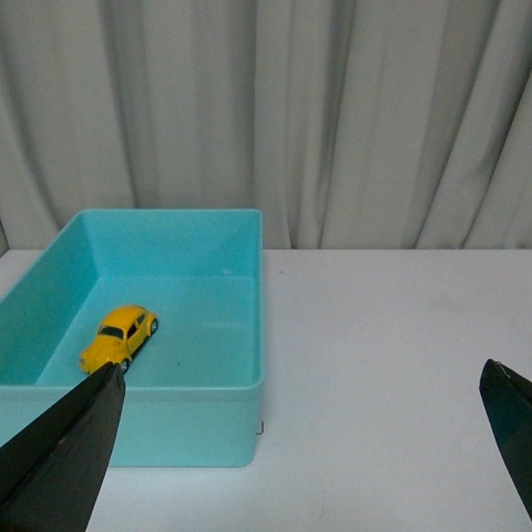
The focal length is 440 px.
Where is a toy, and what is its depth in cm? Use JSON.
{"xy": [129, 326], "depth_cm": 45.0}
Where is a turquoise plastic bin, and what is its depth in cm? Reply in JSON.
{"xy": [193, 296], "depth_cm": 58.0}
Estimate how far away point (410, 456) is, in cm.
37.8
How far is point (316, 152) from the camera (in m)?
0.586
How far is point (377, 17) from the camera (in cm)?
50.2
